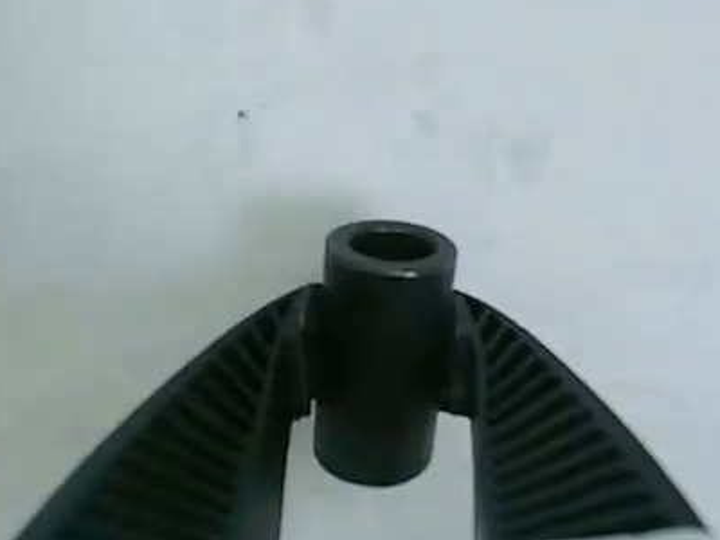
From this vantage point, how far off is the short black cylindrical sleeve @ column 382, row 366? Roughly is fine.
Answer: approximately 124 mm
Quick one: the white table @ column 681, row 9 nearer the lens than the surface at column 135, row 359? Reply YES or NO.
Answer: YES
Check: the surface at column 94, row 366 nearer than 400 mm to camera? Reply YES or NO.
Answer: YES
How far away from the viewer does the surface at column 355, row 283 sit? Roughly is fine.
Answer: approximately 120 mm
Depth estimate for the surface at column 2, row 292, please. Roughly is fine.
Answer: approximately 161 mm
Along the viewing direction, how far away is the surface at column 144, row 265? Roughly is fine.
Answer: approximately 158 mm
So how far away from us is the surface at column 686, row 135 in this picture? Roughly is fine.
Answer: approximately 148 mm
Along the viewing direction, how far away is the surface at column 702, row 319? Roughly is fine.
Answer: approximately 158 mm
